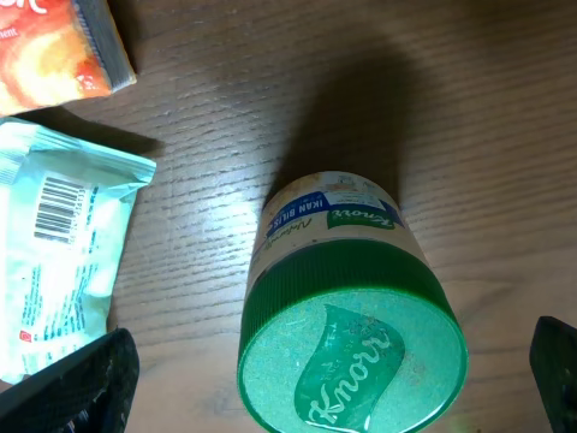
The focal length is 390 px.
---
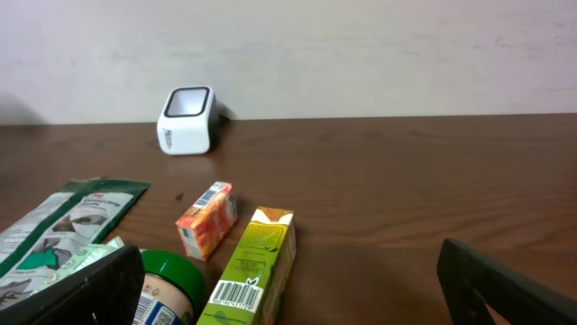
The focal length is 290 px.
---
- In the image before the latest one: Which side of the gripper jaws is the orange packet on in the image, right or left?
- left
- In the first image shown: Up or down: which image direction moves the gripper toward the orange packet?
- up
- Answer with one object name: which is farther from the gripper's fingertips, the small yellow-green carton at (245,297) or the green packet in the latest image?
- the green packet
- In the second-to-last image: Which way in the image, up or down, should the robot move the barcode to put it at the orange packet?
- up
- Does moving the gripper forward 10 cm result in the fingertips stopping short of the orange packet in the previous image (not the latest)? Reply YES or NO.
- NO
